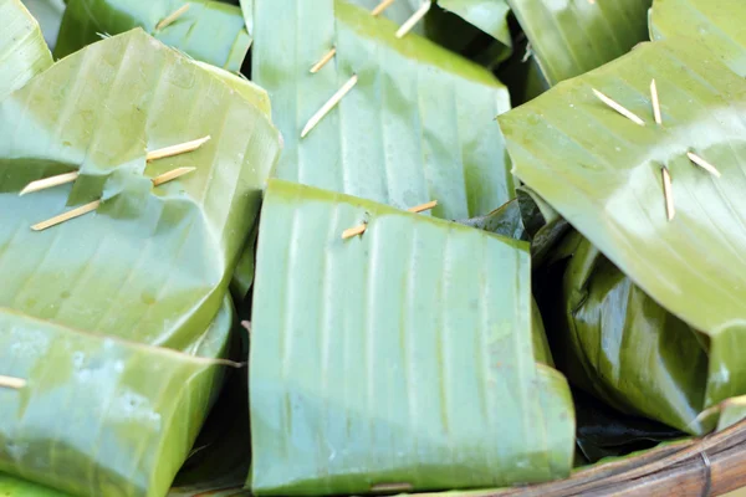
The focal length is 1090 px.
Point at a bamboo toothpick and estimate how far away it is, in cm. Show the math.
Pixel: (67, 216)
Edges: (32, 229), (100, 203)
Apparent size = sqrt((100 - 32)**2 + (229 - 203)**2) = 73 px
True size ~ 2.1 cm
Depth = focal length * true size / apparent size = 1090 * 2.1 / 73 = 31.4 cm
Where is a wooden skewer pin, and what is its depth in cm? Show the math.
Pixel: (364, 225)
Edges: (342, 235), (437, 201)
Apparent size = sqrt((437 - 342)**2 + (235 - 201)**2) = 101 px
True size ~ 2.9 cm
Depth = focal length * true size / apparent size = 1090 * 2.9 / 101 = 31.3 cm
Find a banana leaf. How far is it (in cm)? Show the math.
Pixel: (396, 354)
Edges: (259, 257), (567, 474)
Apparent size = sqrt((567 - 259)**2 + (474 - 257)**2) = 377 px
True size ~ 10.7 cm
Depth = focal length * true size / apparent size = 1090 * 10.7 / 377 = 30.9 cm
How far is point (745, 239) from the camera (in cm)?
33.1
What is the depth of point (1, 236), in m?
0.322
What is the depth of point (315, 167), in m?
0.370
